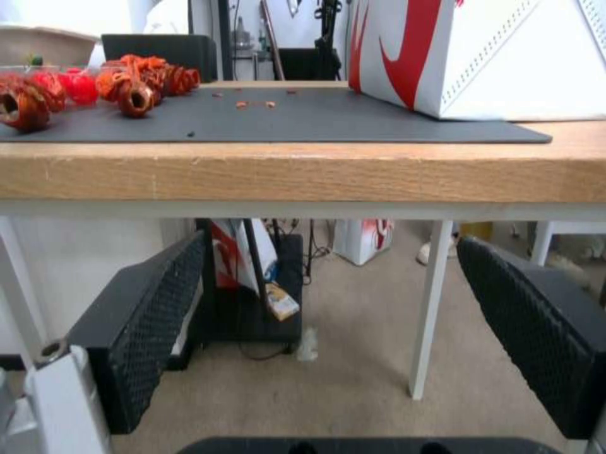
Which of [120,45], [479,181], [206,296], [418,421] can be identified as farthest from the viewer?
[206,296]

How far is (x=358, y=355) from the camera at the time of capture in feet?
3.751

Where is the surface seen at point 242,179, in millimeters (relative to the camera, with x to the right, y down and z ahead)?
(-37, -21, 186)

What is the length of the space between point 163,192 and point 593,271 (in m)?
2.161

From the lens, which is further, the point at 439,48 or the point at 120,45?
the point at 120,45

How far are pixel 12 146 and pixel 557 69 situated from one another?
0.426m

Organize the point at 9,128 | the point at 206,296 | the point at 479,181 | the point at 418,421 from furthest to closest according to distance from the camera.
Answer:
the point at 206,296
the point at 418,421
the point at 9,128
the point at 479,181

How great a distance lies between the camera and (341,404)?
0.982 metres

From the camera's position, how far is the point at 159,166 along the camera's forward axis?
0.186 m

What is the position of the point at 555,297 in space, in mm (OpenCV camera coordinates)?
(66, 14, 80)

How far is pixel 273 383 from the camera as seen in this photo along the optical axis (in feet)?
3.435

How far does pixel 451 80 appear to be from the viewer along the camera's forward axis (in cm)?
25.4

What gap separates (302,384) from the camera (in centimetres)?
104.3

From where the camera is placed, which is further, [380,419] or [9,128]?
[380,419]

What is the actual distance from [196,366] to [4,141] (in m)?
0.998

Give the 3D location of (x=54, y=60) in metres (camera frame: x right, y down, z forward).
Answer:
(-0.389, -0.193, 0.472)

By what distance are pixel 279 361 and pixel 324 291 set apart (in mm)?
406

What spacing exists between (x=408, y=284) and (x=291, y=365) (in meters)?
0.697

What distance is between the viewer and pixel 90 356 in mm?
66

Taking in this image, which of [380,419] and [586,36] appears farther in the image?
[380,419]

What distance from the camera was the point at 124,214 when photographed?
201 mm

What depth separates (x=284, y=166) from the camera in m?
0.184

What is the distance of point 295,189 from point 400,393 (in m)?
0.991
